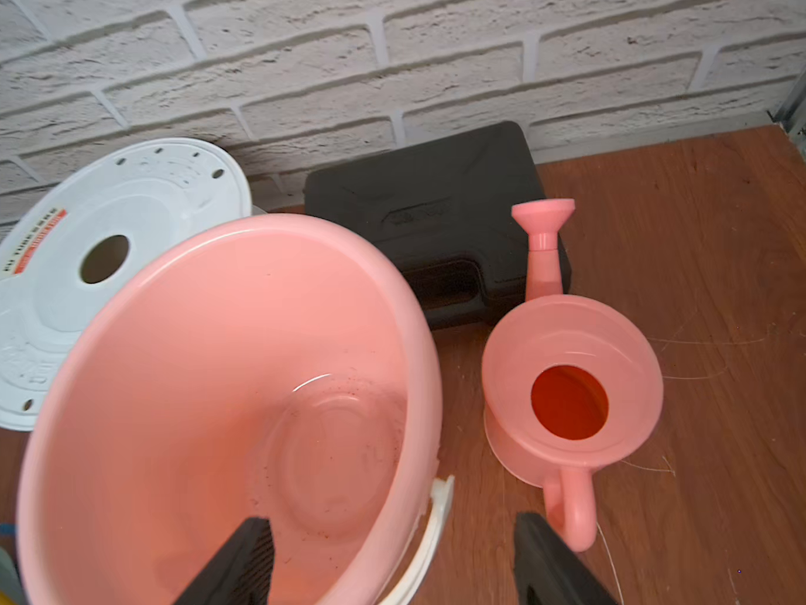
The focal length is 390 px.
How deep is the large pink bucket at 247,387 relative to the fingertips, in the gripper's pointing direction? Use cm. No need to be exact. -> Around 18 centimetres forward.
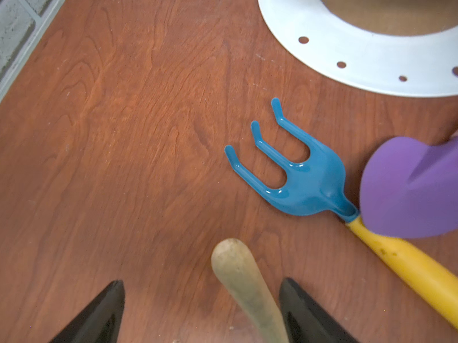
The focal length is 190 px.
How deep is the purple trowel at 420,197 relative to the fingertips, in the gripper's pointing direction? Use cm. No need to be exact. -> Around 6 centimetres forward.
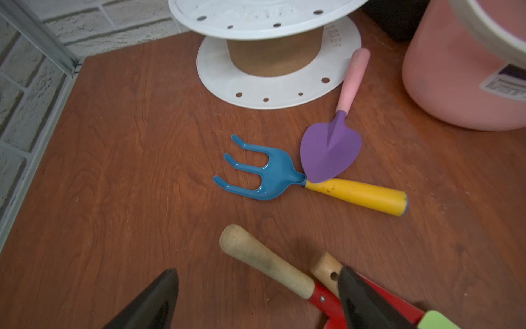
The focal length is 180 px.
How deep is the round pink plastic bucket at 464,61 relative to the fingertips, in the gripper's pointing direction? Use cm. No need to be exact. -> Around 14 centimetres forward.
